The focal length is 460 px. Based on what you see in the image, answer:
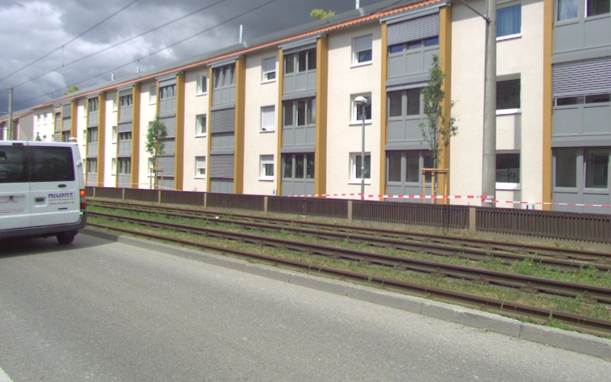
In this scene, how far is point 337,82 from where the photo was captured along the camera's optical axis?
21.5 m

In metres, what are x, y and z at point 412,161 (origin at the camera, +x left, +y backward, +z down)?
(-4.74, -19.86, -1.24)

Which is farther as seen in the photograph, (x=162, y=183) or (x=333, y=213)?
(x=162, y=183)

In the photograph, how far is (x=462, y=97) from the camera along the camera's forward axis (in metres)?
16.8

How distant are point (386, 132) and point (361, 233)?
770 centimetres

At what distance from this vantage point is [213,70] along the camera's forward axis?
93.3 ft

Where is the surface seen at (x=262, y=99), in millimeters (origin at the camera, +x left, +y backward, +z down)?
(2364, -25636, -4975)

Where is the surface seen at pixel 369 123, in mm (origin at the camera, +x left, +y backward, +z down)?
(-2901, -20575, -2991)

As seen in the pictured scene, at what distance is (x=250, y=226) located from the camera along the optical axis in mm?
13355

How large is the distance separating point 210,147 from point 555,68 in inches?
798

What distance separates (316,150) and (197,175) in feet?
39.3

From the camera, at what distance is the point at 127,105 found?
3695 centimetres

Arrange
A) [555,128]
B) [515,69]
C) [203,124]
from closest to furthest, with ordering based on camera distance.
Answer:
1. [555,128]
2. [515,69]
3. [203,124]

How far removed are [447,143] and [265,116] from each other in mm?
13270

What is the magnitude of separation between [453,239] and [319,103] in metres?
12.8

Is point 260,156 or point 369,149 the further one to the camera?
point 260,156

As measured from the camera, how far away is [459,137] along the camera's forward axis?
55.7ft

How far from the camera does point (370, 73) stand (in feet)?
65.9

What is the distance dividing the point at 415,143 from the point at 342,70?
5.63 meters

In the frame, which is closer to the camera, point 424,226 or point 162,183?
point 424,226

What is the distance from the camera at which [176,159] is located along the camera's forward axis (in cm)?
3164

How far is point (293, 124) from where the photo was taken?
2324cm

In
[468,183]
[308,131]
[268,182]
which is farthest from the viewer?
[268,182]
